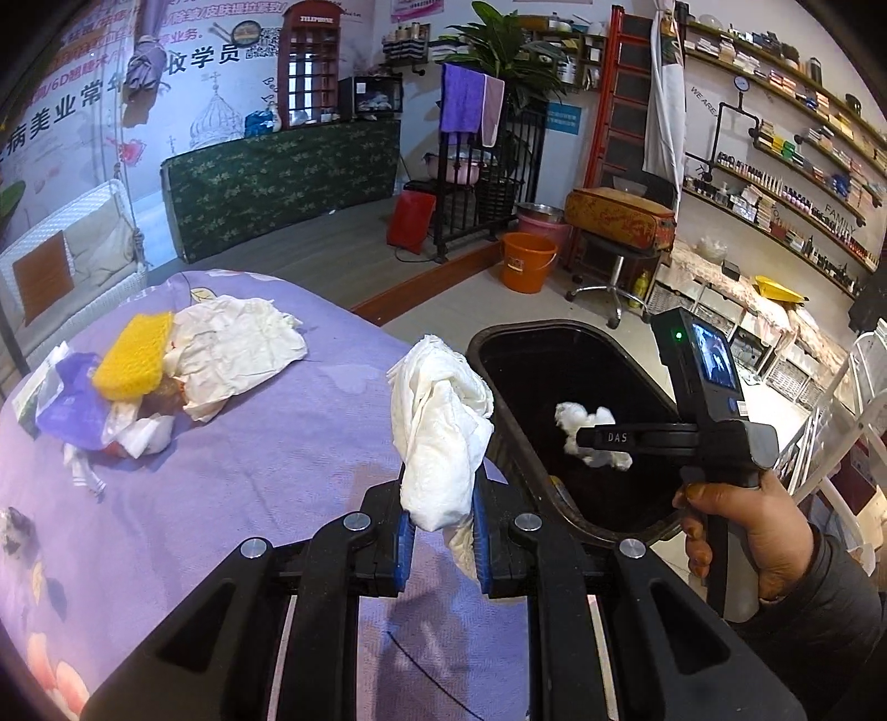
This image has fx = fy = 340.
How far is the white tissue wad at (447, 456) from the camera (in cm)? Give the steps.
Physical size ~ 2.5 cm
Opposite edges: (401, 459), (484, 454)
Size in the image = sqrt((484 - 401)**2 + (459 - 454)**2) = 83 px
Depth = focal length * physical size / size in the image = 340 * 2.5 / 83 = 10.2 cm
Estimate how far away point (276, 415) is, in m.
0.232
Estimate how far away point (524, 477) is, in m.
0.267
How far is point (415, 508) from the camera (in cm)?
8.3
